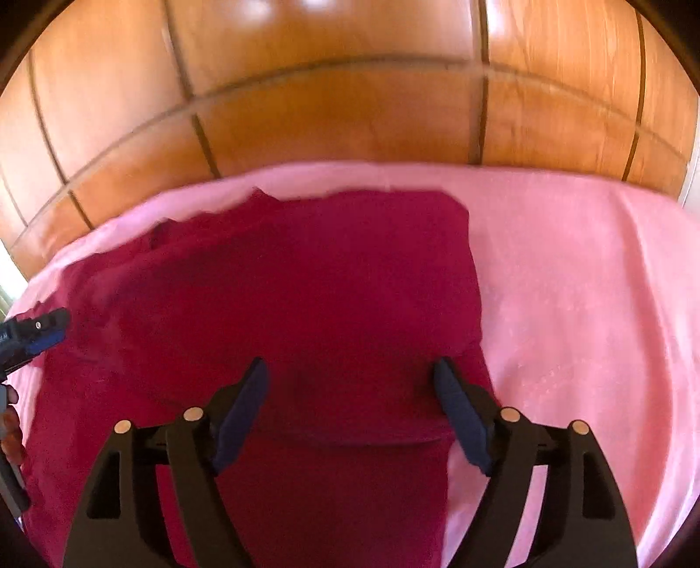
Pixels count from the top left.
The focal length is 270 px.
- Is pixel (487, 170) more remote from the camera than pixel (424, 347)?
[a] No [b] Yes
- [b] Yes
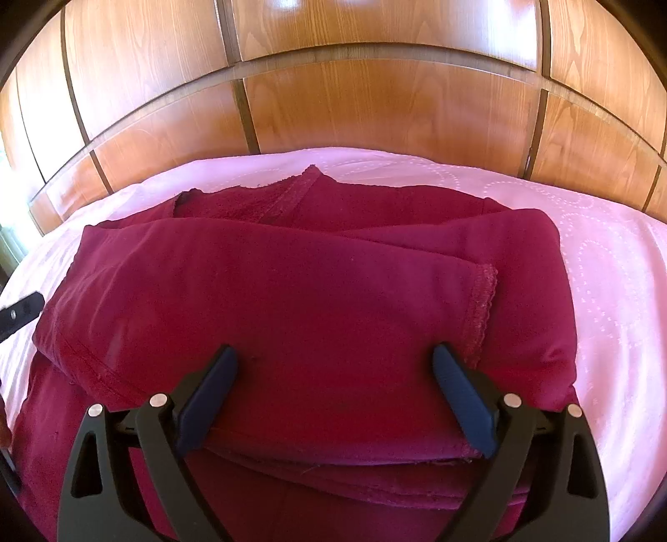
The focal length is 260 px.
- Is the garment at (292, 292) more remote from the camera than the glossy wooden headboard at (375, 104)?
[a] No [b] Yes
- [a] No
